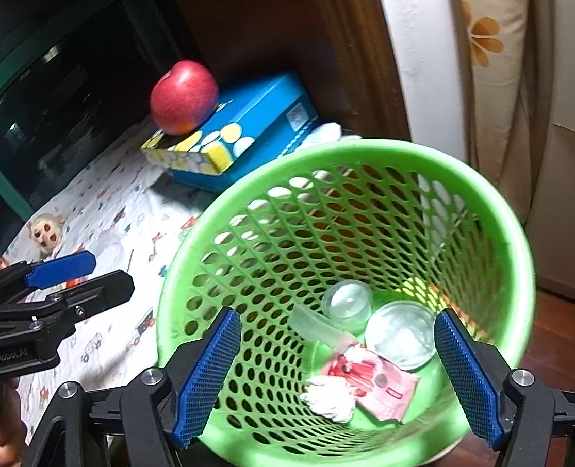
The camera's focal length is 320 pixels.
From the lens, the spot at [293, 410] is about 29.0 cm away.
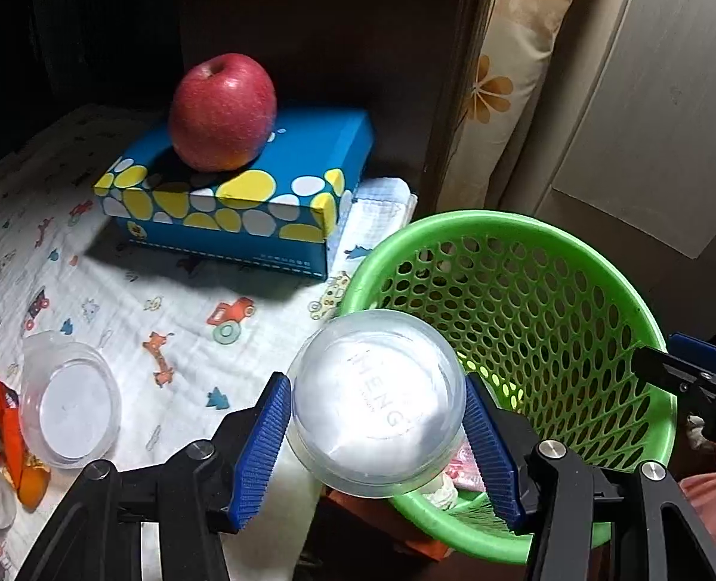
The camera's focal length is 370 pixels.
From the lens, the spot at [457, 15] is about 23.2 cm away.
